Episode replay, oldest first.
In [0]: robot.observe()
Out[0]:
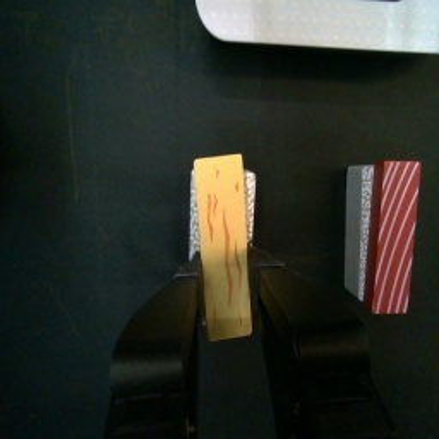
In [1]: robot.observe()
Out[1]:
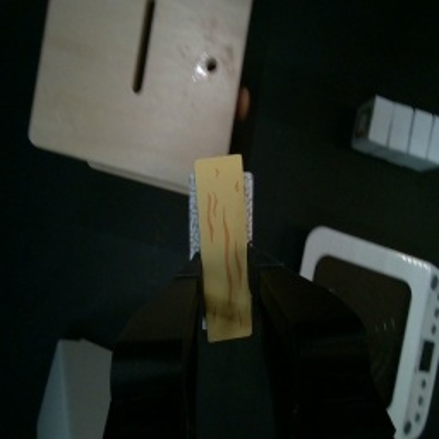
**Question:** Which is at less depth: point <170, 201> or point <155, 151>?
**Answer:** point <155, 151>

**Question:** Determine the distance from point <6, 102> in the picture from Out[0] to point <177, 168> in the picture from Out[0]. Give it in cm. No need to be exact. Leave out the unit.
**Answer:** 11

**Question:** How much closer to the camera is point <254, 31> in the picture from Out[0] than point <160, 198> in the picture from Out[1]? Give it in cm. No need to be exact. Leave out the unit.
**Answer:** 15

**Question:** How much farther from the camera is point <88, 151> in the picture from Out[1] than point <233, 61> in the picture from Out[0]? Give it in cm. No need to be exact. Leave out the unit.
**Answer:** 5

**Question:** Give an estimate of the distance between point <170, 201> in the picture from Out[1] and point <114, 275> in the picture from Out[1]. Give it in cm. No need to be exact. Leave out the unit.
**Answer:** 9

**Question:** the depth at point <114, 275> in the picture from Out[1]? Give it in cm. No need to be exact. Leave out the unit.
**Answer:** 30

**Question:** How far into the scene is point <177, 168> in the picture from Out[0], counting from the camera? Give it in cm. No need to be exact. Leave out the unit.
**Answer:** 17

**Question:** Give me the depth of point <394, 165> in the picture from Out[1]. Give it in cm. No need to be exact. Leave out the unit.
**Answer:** 31

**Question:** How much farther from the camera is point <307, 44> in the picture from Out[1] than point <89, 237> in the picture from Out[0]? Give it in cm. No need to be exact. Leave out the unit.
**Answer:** 12

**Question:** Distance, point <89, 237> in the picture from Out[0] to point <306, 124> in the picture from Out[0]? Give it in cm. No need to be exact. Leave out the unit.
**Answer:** 15

